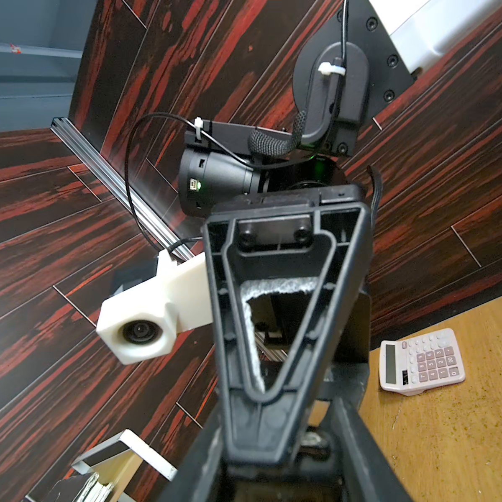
Could you tell me the width of the calculator?
10.0 cm
